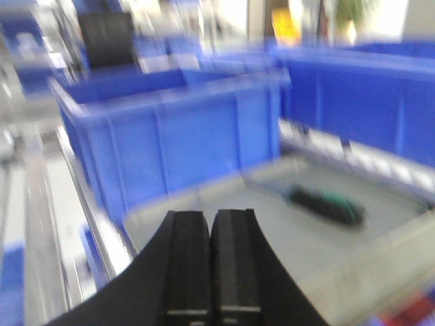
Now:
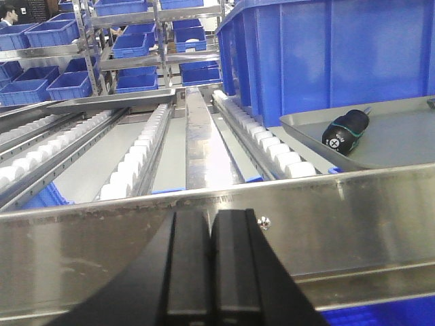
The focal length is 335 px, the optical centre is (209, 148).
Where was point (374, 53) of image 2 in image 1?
[197, 145]
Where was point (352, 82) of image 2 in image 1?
[183, 169]
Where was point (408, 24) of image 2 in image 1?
[220, 119]
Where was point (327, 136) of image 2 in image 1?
hidden
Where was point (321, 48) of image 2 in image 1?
[153, 148]
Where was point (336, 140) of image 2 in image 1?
hidden
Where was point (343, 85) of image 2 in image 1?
[176, 173]
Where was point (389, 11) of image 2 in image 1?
[204, 112]
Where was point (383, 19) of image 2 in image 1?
[199, 118]
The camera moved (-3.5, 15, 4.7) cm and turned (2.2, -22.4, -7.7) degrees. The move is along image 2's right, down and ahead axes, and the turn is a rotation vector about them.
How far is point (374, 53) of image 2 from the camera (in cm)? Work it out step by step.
Same point in image 1: (197, 145)
Lens distortion: small
With the camera's turn undone = (197, 145) rotated by (-2.2, 22.4, 7.7) degrees = (333, 166)
Shift in y = 166 - 53 = 113 px
Pixels from centre = 166 - 148 = 18 px
Depth = (focal length * move down - pixels from centre * move ahead) / shift = (335 * 15 - 18 * 4.7) / 113 = (5025 - 84.6) / 113 = 4940.4 / 113 = 43.7 cm
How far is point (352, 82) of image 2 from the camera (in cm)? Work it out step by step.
Same point in image 1: (183, 169)
Lens distortion: small
With the camera's turn undone = (183, 169) rotated by (-2.2, 22.4, 7.7) degrees = (314, 189)
Shift in y = 189 - 82 = 107 px
Pixels from centre = 189 - 148 = 41 px
Depth = (focal length * move down - pixels from centre * move ahead) / shift = (335 * 15 - 41 * 4.7) / 107 = (5025 - 192.7) / 107 = 4832.3 / 107 = 45.2 cm
